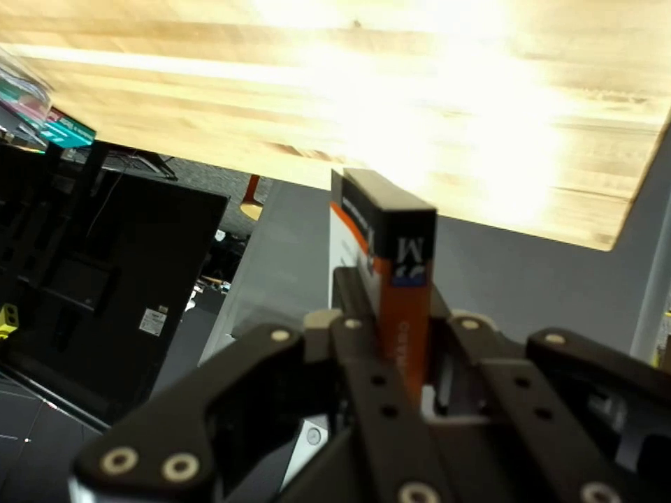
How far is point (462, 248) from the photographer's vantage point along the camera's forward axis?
1386 mm

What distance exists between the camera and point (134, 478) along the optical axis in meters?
0.077

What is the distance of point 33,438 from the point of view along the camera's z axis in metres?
5.206

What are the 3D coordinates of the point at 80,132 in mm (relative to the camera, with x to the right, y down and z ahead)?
(-422, -197, 816)

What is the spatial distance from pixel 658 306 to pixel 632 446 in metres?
1.255

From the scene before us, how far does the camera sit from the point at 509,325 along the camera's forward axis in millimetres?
1264

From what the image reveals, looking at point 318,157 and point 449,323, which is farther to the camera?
point 318,157

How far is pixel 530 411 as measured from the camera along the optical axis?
0.094m

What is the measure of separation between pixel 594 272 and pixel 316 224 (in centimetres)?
76.9

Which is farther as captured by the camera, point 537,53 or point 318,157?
point 318,157

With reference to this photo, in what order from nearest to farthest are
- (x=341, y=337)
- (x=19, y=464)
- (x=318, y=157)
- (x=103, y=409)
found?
1. (x=341, y=337)
2. (x=318, y=157)
3. (x=103, y=409)
4. (x=19, y=464)

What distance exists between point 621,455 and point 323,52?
1.132 ft

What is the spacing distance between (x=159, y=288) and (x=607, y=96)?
1.532m

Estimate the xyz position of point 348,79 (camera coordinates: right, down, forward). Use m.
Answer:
(0.010, -0.138, 0.412)

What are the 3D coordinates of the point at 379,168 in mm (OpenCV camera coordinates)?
(46, -90, 557)

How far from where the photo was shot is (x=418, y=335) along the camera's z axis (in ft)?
0.447

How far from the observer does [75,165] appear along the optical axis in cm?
190.7

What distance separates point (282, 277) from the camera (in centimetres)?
158.1

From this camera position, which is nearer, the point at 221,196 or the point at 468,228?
the point at 468,228

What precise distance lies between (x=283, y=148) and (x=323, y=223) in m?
1.008

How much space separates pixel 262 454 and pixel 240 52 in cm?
38.5

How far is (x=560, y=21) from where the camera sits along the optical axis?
28.7 centimetres

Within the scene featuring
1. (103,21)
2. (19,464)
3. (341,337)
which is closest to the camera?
(341,337)
